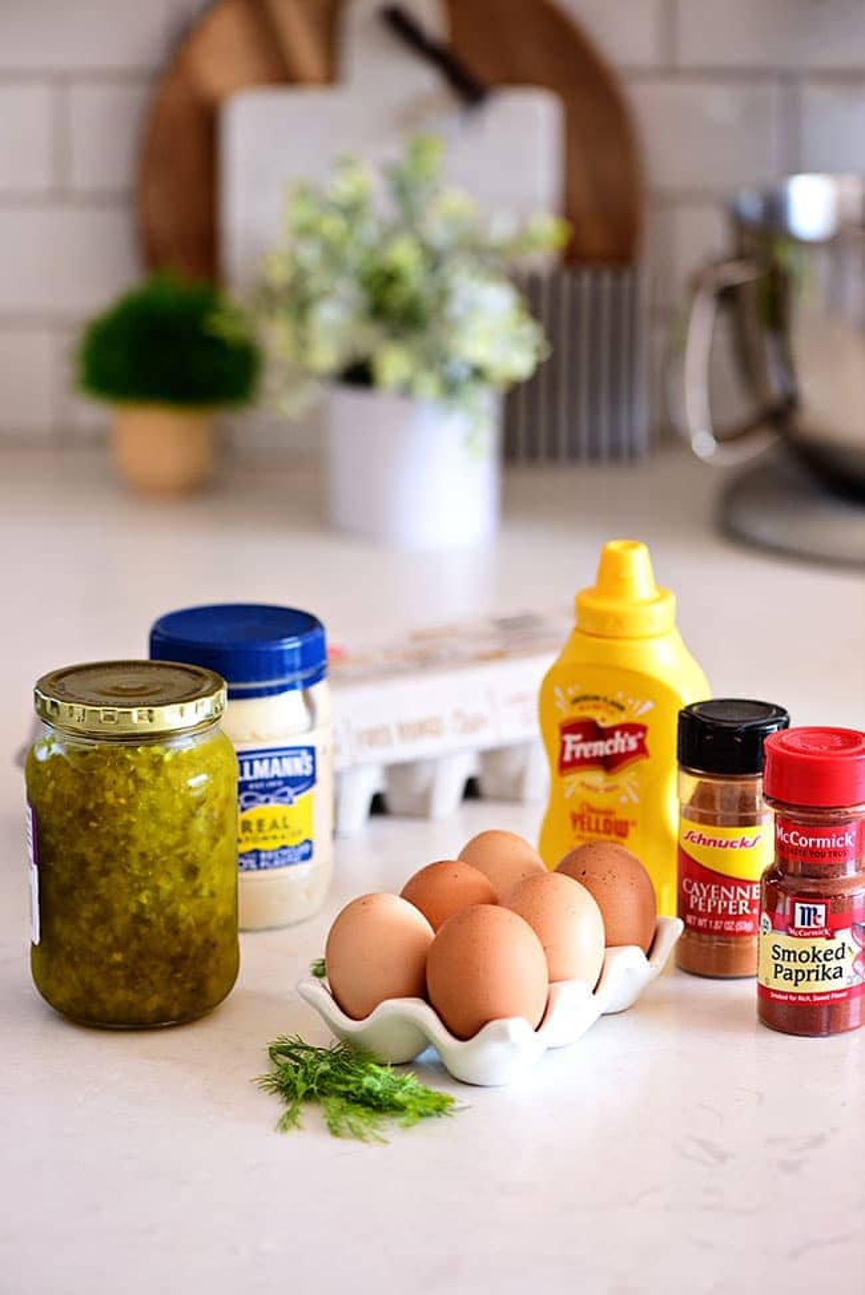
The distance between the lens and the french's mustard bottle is 132 cm.
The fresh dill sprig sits 118 cm from the camera.
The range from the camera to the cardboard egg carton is 148 cm.
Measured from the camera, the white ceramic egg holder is 117 cm away.
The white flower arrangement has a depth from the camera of 198 cm.
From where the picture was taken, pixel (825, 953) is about 122 cm away.
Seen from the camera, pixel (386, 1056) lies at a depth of 120 cm.
